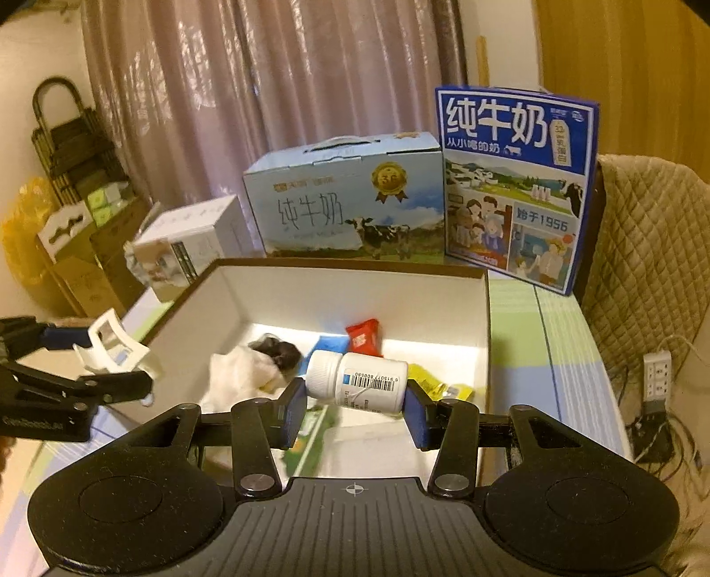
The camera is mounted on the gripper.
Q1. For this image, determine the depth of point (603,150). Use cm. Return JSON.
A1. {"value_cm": 38.9}

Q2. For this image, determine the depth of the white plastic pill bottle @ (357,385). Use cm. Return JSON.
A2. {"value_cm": 12.6}

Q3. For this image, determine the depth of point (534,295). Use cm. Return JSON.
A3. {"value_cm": 43.8}

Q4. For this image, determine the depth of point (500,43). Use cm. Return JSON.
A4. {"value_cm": 46.9}

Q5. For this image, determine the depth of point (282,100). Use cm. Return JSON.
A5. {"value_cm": 115.2}

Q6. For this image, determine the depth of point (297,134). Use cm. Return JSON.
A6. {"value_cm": 126.2}

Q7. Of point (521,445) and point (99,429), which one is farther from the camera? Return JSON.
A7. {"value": "point (99,429)"}

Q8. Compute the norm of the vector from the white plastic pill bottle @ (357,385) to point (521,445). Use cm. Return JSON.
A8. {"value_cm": 7.1}

